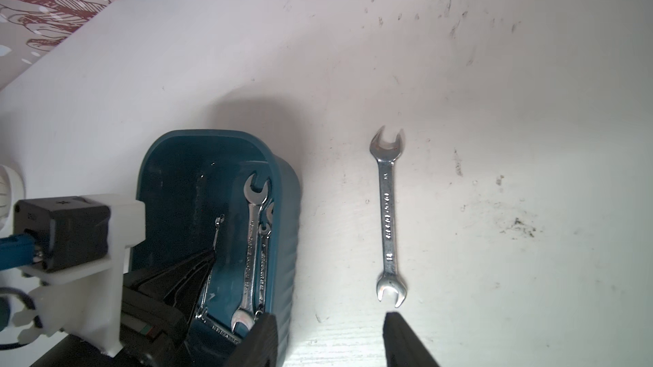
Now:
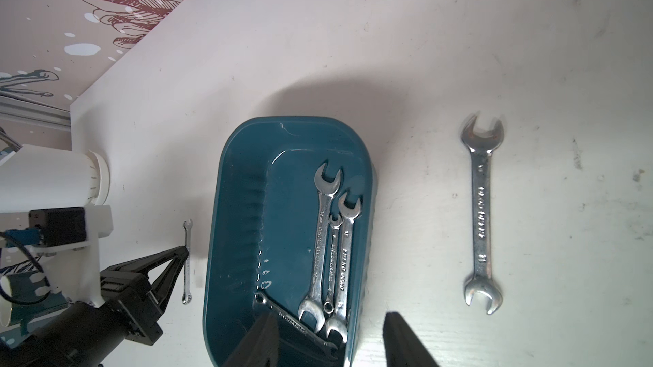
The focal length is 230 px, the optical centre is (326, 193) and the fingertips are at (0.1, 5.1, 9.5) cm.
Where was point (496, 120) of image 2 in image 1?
[397, 133]
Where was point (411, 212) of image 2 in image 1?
[332, 218]
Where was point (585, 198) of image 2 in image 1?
[465, 200]
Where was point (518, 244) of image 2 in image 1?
[418, 242]
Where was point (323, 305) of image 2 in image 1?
[254, 314]
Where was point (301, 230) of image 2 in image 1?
[232, 241]
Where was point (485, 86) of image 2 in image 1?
[388, 103]
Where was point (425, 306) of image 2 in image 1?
[346, 305]
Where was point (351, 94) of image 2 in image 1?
[277, 108]
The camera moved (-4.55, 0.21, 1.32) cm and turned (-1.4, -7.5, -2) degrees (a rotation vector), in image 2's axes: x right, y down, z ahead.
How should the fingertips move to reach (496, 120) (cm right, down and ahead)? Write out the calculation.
Same point in image 1: (397, 133)
Lens distortion: small
With the camera's turn undone = (397, 133) rotated by (1.4, 7.5, 2) degrees = (435, 127)
Shift in x = 435 - 496 = -61 px
Pixels from centre = 435 - 326 = 109 px
Depth = (focal length * move right - pixels from centre * move ahead) / shift = (230 * (-4.55) - 109 * 1.32) / (-61) = (-1046.5 - 143.88) / (-61) = -1190.38 / (-61) = 19.5 cm
Right of the camera ≈ 14.5 cm
Down from the camera ≈ -5.8 cm
Offset = (right, down, depth) - fingertips = (14.5, -5.8, 19.5) - (0.1, 5.1, 9.5) = (14.4, -10.9, 10.0) cm
If I closed now, would that point be between the fingertips? no
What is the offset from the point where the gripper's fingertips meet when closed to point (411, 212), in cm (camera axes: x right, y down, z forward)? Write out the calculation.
Same point in image 1: (332, 218)
Lens distortion: small
With the camera's turn undone = (332, 218) rotated by (1.4, 7.5, 2) degrees = (362, 213)
Shift in x = 362 - 411 = -49 px
Pixels from centre = 362 - 326 = 36 px
Depth = (focal length * move right - pixels from centre * move ahead) / shift = (230 * (-4.55) - 36 * 1.32) / (-49) = (-1046.5 - 47.52) / (-49) = -1094.02 / (-49) = 22.3 cm
Right of the camera ≈ 8.3 cm
Down from the camera ≈ 1.7 cm
Offset = (right, down, depth) - fingertips = (8.3, 1.7, 22.3) - (0.1, 5.1, 9.5) = (8.2, -3.4, 12.8) cm
If I closed now, would that point be between the fingertips? no
